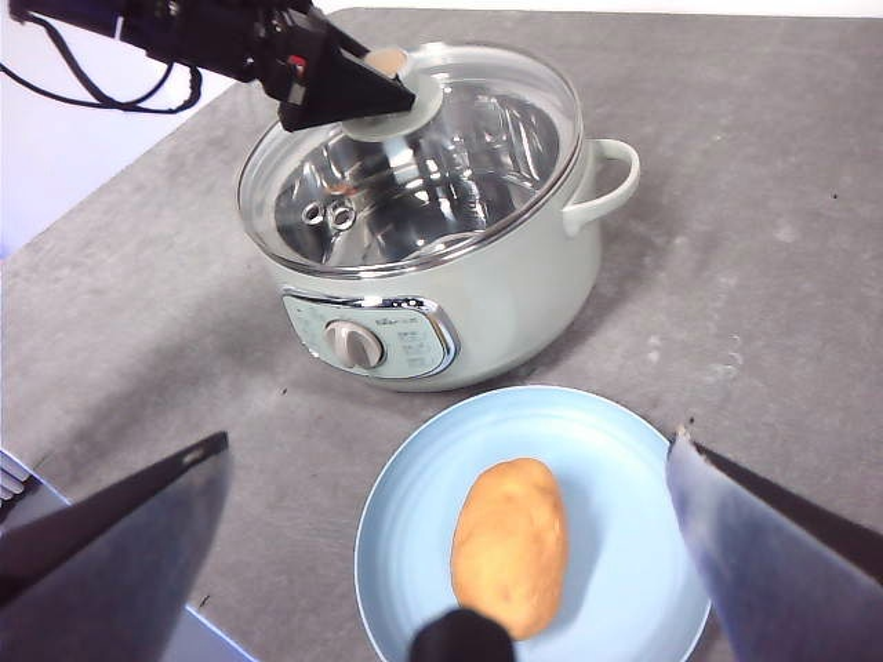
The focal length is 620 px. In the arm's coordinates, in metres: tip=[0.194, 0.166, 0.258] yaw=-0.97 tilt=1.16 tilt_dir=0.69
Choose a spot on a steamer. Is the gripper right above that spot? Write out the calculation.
Steamer: at (497, 317)
Going straight down, the gripper lands: below the picture
Gap right in the picture: about -0.003 m
Gap up in the picture: about 0.204 m
Picture right, in the arm's axes = (cos(yaw), sin(yaw)) = (cos(-0.97), sin(-0.97)) = (0.565, -0.825)
Picture up, in the arm's axes = (-sin(yaw), cos(yaw)) = (0.825, 0.565)
Move = gap right * picture right + gap up * picture up = -0.003 * (0.565, -0.825) + 0.204 * (0.825, 0.565) = (0.167, 0.118) m
Target = tip + move = (0.194, 0.166) + (0.167, 0.118) = (0.361, 0.284) m
Length of the move = sqrt(0.167^2 + 0.118^2) = 0.204 m
Lined up (within 0.02 m)? 0.204 >= 0.02, so no
